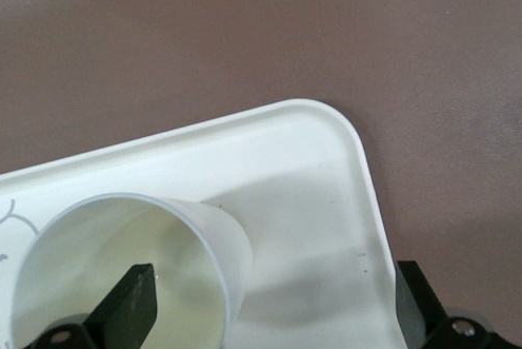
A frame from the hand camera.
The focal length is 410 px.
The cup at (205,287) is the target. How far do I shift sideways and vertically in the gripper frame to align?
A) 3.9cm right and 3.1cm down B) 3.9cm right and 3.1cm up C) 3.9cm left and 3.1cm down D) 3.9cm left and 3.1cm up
C
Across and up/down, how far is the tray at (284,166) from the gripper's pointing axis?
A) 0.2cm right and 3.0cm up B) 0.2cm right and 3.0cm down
A
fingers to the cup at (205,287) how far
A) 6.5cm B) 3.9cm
A
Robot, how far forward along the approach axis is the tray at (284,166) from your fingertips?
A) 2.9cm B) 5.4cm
B
